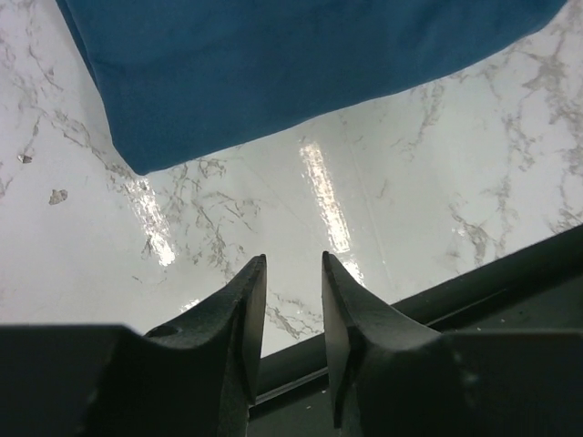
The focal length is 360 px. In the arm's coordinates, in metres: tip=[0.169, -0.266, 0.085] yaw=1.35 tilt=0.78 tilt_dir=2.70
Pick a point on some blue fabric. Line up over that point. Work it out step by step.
Blue fabric: at (197, 77)
Spot straight below the gripper: (269, 235)
Gap right in the picture: about -0.038 m
Gap up in the picture: about 0.086 m
Picture right, in the arm's axes = (cos(yaw), sin(yaw)) = (cos(1.35), sin(1.35)) = (0.219, 0.976)
Picture up, in the arm's axes = (-sin(yaw), cos(yaw)) = (-0.976, 0.219)
Move = gap right * picture right + gap up * picture up = -0.038 * (0.219, 0.976) + 0.086 * (-0.976, 0.219) = (-0.092, -0.018) m
Target = tip + move = (0.169, -0.266) + (-0.092, -0.018) = (0.077, -0.284) m
Length of the move = sqrt((-0.092)^2 + (-0.018)^2) = 0.094 m
Already lined up (within 0.02 m)? 0.094 >= 0.02, so no
